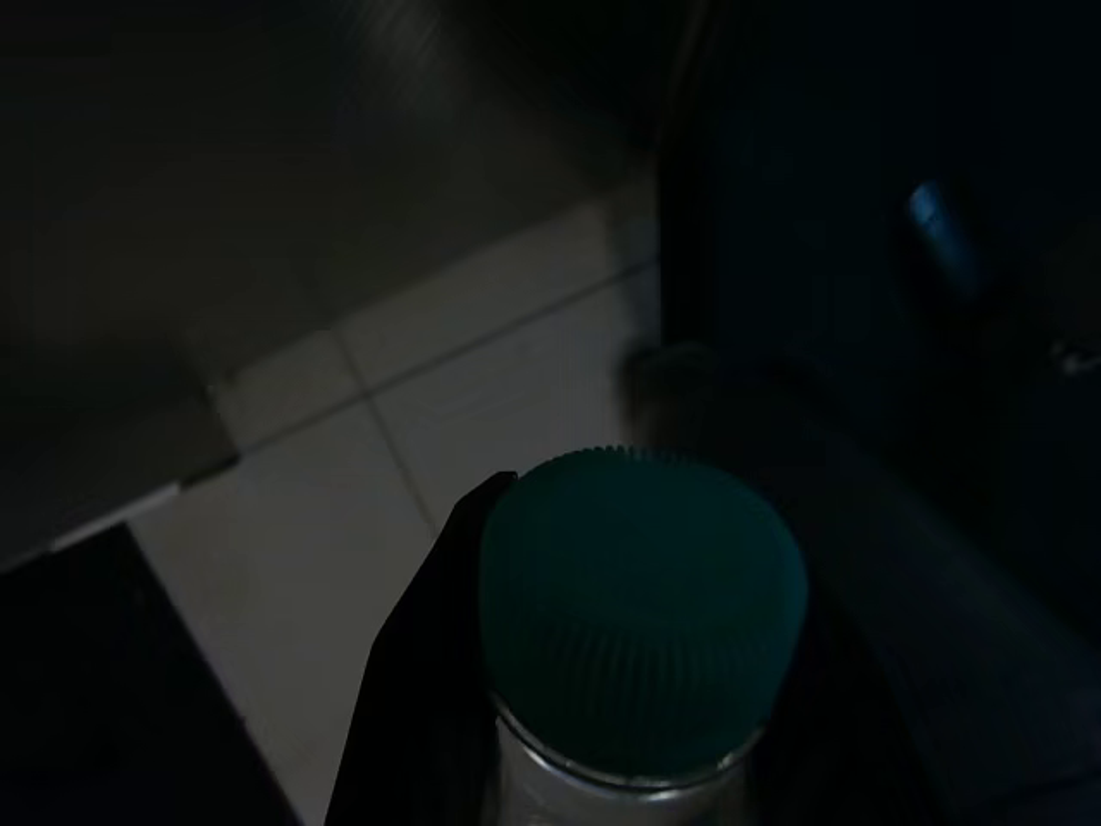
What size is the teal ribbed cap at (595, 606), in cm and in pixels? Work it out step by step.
Real span ≈ 3.1 cm
Edge pixels: (481, 586), (796, 643)
Apparent span = sqrt((796 - 481)^2 + (643 - 586)^2) = 320 px
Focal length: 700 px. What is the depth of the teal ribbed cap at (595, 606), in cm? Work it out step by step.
Distance = focal length * real span / apparent span = 700 * 3.1 / 320 = 6.8 cm
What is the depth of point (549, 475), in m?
0.079
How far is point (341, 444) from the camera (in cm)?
69.1
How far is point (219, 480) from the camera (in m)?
0.705
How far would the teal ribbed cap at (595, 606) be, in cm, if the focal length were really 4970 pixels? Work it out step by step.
Distance = focal length * real span / apparent span = 4970 * 3.1 / 320 = 48.1 cm
